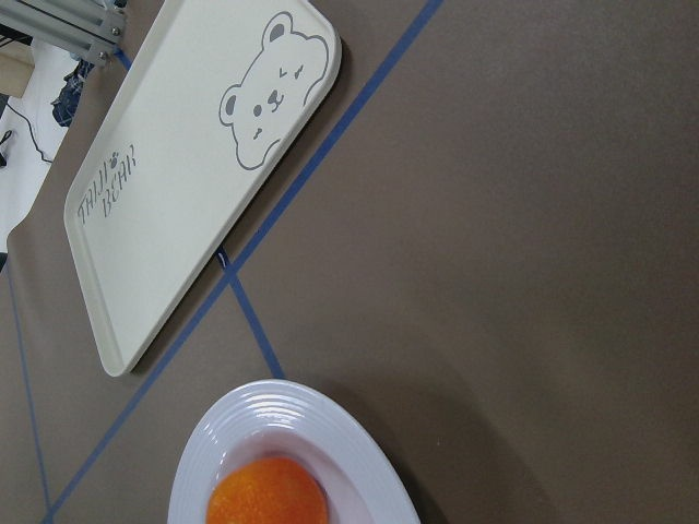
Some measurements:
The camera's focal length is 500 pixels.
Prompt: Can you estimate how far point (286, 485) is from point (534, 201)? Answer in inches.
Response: 8.0 inches.

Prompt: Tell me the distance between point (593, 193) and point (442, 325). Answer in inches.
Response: 3.9 inches.

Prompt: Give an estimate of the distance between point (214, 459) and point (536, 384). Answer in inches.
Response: 8.7 inches.

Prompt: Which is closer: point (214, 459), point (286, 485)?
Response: Point (286, 485).

